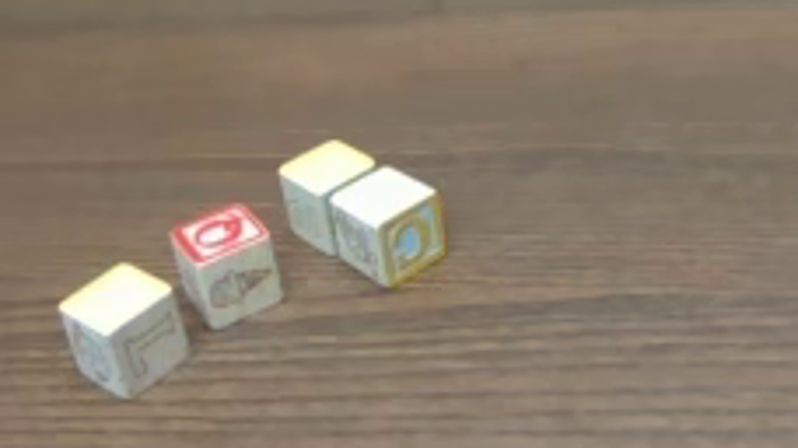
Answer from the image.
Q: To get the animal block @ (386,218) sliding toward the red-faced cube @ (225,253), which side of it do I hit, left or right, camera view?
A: Right
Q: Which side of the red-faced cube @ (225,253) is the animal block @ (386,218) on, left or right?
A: Right
